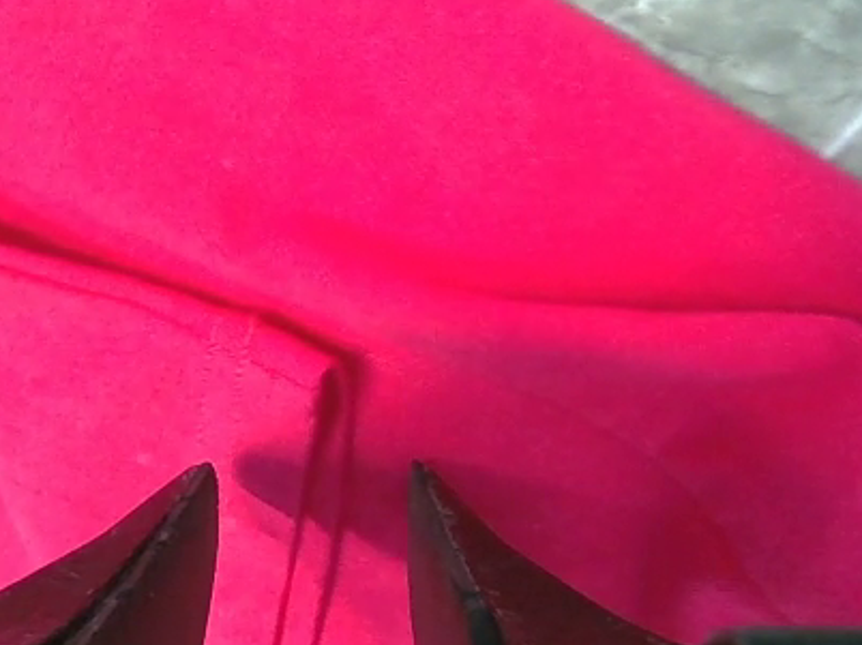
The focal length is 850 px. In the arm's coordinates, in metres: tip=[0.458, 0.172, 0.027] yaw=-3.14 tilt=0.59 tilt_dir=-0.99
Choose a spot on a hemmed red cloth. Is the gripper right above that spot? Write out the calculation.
Hemmed red cloth: at (61, 191)
Going straight down, the gripper lands at: (313, 479)
Error right in the image ≈ -0.048 m
Error up in the image ≈ 0.049 m
Image right, in the arm's axes = (cos(yaw), sin(yaw)) = (cos(-3.14), sin(-3.14)) = (-1.000, -0.002)
Image up, in the arm's axes = (-sin(yaw), cos(yaw)) = (0.002, -1.000)
Move = error right × image right + error up × image up = -0.048 × (-1.000, -0.002) + 0.049 × (0.002, -1.000) = (0.048, -0.049) m
New position = tip + move = (0.458, 0.172) + (0.048, -0.049) = (0.506, 0.123) m
Length of the move = √(0.048² + (-0.049)²) = 0.069 m
Lined up (within 0.02 m)? 0.069 ≥ 0.02, so no
